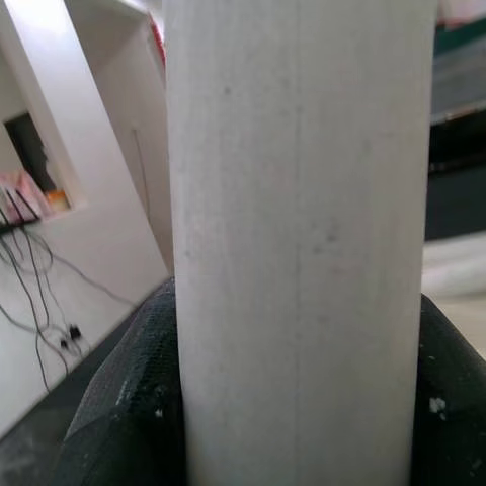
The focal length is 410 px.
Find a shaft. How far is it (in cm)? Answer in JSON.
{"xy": [298, 243], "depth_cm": 5.4}
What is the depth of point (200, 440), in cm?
6.0
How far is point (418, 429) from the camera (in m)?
0.062
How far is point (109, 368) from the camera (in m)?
0.064
